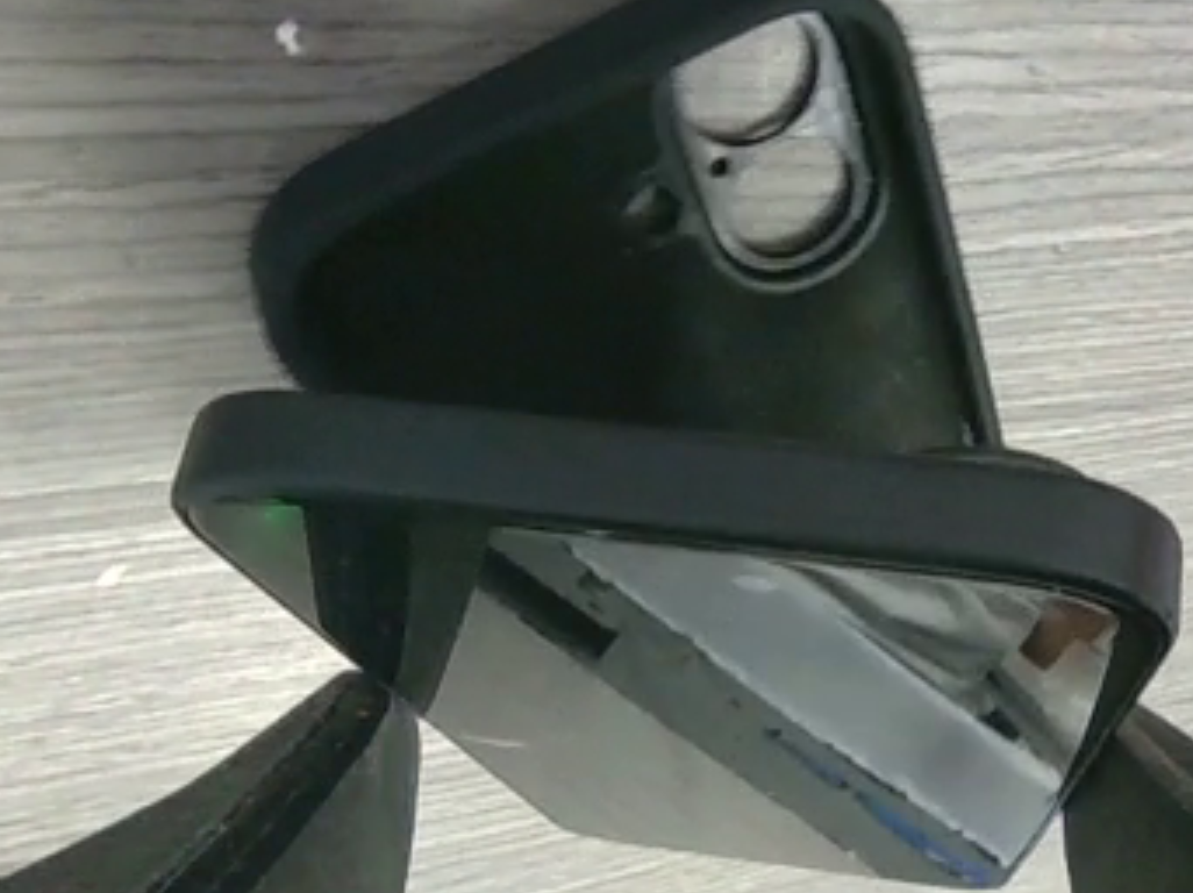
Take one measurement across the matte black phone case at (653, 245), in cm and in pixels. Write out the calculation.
True span ≈ 7.9 cm
Edges: (269, 335), (935, 180)
Apparent span = sqrt((935 - 269)^2 + (335 - 180)^2) = 684 px
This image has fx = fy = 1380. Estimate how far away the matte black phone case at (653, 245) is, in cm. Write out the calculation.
Distance = focal length * true span / apparent span = 1380 * 7.9 / 684 = 15.9 cm
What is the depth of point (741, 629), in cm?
10.5
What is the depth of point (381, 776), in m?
0.123
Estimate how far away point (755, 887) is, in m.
0.288
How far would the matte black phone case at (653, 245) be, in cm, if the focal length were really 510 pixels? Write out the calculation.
Distance = focal length * true span / apparent span = 510 * 7.9 / 684 = 5.9 cm
